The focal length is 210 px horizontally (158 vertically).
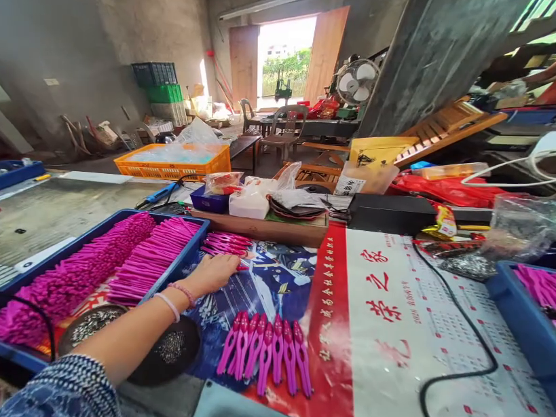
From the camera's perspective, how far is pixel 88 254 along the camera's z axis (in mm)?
381

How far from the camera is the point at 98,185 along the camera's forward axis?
0.845 m

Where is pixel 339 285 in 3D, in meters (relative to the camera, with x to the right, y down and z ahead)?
(0.123, 0.211, 0.476)

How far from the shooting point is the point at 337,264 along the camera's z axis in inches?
20.84

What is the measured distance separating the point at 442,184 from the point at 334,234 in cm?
42.9

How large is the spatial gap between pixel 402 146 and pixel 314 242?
574 mm

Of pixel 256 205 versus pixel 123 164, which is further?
pixel 123 164

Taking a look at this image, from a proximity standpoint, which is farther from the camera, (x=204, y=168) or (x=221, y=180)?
(x=204, y=168)

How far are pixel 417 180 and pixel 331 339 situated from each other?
0.730 metres

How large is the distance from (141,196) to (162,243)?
18.41 inches

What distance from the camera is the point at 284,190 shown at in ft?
1.668

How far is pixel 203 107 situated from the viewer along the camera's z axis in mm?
4439

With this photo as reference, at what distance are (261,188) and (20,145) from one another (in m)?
5.103

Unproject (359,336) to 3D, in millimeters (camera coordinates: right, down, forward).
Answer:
(131, 282, 385)

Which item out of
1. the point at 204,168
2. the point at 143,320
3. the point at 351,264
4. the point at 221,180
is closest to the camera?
the point at 143,320

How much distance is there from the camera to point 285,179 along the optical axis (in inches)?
20.87

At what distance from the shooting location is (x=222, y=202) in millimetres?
503

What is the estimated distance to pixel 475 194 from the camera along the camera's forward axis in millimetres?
788

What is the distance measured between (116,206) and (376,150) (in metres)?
0.930

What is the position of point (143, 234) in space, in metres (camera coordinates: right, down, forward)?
(-0.360, 0.092, 0.513)

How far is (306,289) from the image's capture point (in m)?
0.454

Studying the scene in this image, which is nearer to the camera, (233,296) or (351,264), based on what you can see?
(233,296)

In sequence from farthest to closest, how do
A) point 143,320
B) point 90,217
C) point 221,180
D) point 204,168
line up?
point 204,168, point 90,217, point 221,180, point 143,320
